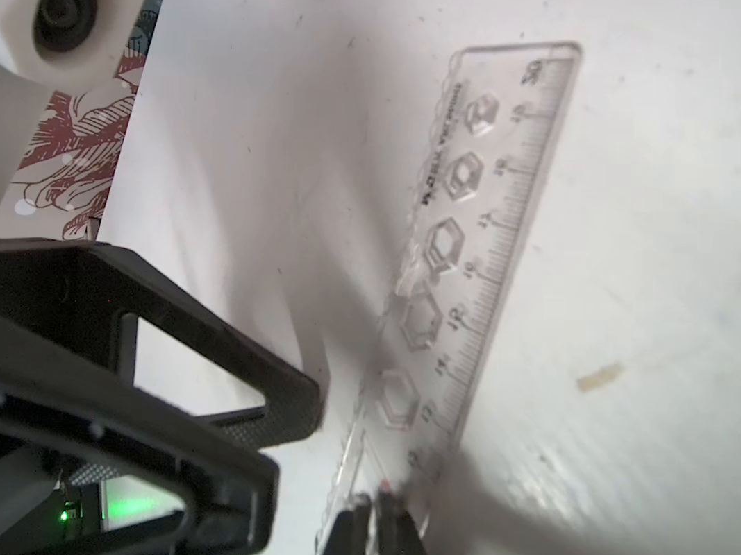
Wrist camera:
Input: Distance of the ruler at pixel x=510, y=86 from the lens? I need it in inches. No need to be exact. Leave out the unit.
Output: 4
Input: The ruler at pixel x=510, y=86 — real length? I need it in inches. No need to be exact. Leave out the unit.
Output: 4
